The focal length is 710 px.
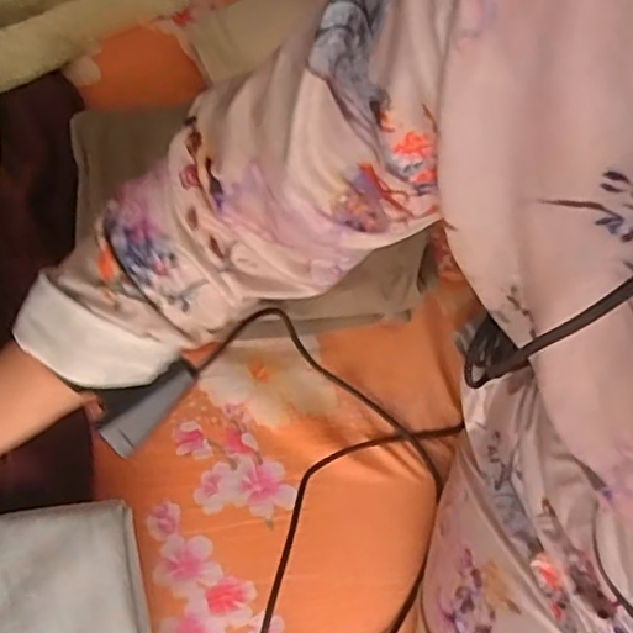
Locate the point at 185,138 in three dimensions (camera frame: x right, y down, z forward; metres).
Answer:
(-0.068, -0.087, 0.363)

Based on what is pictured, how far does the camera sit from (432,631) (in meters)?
0.49

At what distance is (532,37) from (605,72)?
23mm

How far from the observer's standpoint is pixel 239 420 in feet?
1.87

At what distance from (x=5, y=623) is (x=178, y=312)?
0.24 meters

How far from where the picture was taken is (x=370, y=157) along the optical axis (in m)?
0.29

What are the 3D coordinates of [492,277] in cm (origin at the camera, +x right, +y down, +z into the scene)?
(7.5, -1.5, 32.1)

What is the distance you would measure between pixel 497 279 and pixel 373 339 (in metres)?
0.29

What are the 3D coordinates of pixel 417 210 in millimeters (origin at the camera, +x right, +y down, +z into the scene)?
(42, -44, 320)

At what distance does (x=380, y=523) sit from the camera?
21.58 inches

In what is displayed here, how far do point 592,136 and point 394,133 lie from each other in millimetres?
68

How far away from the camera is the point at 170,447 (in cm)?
55.1

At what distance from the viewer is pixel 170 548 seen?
51.9 cm

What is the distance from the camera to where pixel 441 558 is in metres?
0.51

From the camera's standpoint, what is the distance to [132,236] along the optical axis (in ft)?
1.23

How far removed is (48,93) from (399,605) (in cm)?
55.5

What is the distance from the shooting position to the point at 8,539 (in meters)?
0.46
